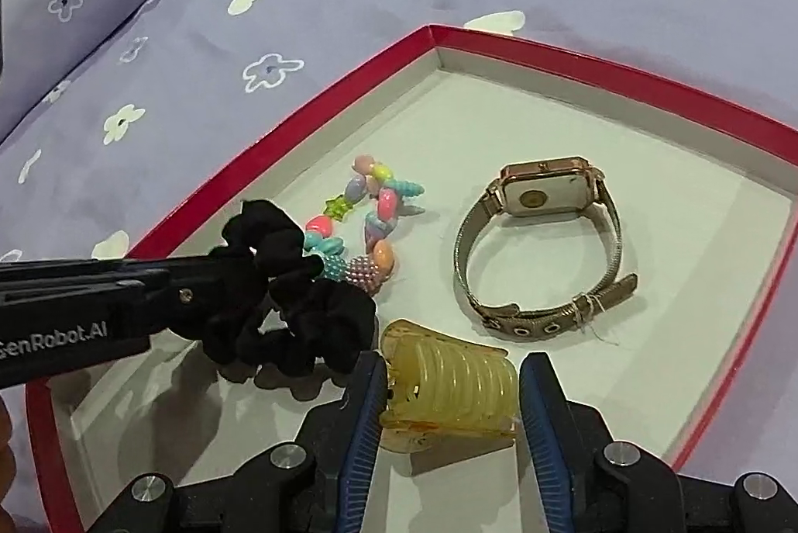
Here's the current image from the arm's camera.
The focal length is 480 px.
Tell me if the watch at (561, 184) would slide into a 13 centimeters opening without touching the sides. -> yes
